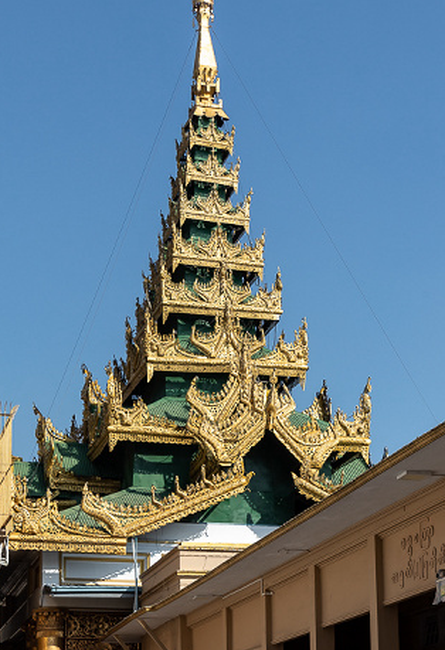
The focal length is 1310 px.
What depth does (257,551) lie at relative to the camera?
14.7 meters

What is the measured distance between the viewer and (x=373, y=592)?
1261 cm

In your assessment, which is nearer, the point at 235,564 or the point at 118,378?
the point at 235,564

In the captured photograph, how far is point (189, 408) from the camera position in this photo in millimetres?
27048

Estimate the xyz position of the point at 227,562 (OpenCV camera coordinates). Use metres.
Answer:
(0.06, 2.88, 15.74)

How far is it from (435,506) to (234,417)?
1365 cm

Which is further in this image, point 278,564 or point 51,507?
point 51,507

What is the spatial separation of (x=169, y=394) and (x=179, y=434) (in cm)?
248

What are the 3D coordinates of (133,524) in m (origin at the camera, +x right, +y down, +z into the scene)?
(-1.53, 3.46, 22.55)

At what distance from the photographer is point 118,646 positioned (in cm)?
2289

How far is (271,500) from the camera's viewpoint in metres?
25.1

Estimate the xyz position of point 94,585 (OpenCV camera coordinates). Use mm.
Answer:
(-2250, 4577, 22775)

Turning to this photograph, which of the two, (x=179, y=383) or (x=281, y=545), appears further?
(x=179, y=383)

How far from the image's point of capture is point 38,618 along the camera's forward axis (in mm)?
22996

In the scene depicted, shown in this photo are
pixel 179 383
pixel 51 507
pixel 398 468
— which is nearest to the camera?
pixel 398 468

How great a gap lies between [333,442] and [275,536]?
1167cm

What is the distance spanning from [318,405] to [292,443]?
402cm

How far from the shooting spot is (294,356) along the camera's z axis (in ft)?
95.6

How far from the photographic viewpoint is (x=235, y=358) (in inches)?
1078

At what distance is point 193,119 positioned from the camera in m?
33.3

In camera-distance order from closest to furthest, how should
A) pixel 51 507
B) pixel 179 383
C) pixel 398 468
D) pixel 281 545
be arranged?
pixel 398 468 → pixel 281 545 → pixel 51 507 → pixel 179 383

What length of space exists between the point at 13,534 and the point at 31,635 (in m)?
2.76

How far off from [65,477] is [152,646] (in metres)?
5.85
